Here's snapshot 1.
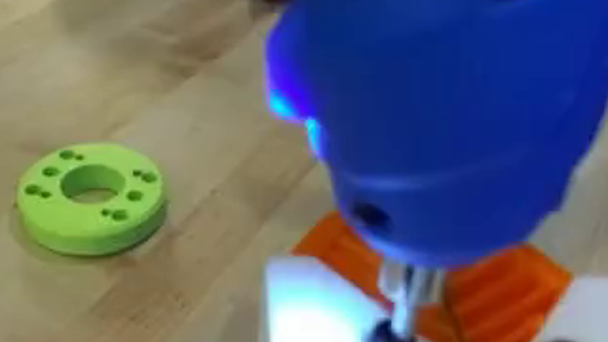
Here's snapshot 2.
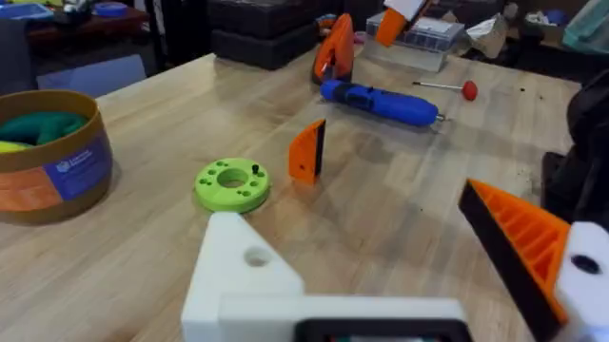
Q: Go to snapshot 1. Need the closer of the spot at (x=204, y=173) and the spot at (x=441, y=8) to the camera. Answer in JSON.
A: {"value": "spot at (x=441, y=8)"}
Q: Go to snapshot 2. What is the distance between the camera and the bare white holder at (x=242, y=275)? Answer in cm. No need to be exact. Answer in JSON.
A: {"value_cm": 12}
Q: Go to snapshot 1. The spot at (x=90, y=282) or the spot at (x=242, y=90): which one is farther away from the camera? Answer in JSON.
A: {"value": "spot at (x=242, y=90)"}
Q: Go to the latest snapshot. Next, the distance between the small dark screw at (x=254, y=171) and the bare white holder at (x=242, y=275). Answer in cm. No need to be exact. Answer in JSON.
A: {"value_cm": 30}
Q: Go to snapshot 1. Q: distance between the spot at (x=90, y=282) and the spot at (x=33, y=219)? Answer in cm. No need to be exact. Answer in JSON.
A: {"value_cm": 5}
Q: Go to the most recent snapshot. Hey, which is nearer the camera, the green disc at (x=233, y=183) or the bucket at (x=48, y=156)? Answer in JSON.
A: {"value": "bucket"}
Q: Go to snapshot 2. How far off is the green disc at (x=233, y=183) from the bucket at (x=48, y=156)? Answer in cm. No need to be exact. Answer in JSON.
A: {"value_cm": 19}
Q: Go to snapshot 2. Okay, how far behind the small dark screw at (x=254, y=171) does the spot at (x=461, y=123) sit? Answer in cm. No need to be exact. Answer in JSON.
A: {"value_cm": 18}
